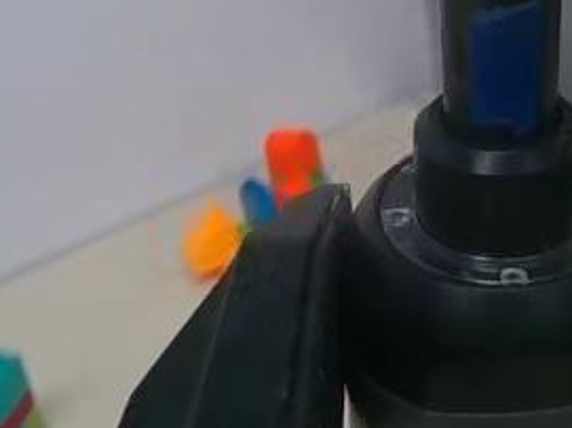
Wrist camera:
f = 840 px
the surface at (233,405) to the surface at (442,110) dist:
3.4 cm
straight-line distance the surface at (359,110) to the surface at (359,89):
2.2 cm
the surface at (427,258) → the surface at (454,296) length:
0.5 cm
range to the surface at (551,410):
7.6 cm
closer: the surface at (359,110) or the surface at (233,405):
the surface at (233,405)
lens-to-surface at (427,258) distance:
7.8 cm
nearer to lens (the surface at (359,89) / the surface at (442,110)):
the surface at (442,110)
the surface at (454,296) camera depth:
7.5 cm
